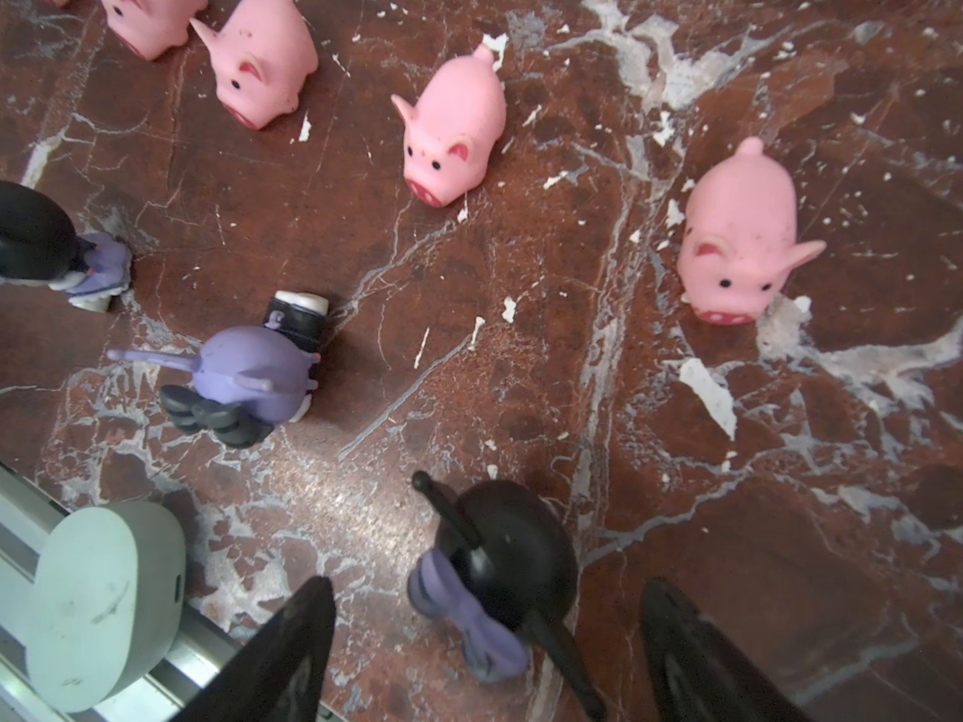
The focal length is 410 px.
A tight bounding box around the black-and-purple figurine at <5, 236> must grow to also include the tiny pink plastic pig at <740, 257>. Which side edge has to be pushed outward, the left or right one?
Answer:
right
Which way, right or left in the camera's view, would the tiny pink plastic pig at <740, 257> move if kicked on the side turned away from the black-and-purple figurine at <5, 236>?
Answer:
left
